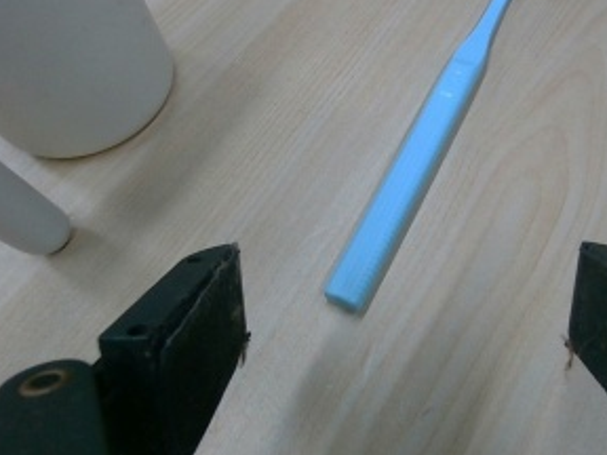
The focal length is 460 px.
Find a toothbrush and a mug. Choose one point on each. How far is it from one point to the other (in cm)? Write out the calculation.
Toothbrush: at (380, 230), depth ≈ 14.4 cm
Mug: at (49, 55), depth ≈ 13.3 cm
Difference in the image plane ≈ 11.0 cm
Depth difference = 14.4 - 13.3 = 1.1 cm
Straight-line distance = sqrt(difference in the image plane^2 + depth difference^2) = sqrt(11.0^2 + 1.1^2) = 11.1 cm
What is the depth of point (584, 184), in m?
0.15
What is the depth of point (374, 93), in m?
0.18
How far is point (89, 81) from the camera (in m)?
0.15
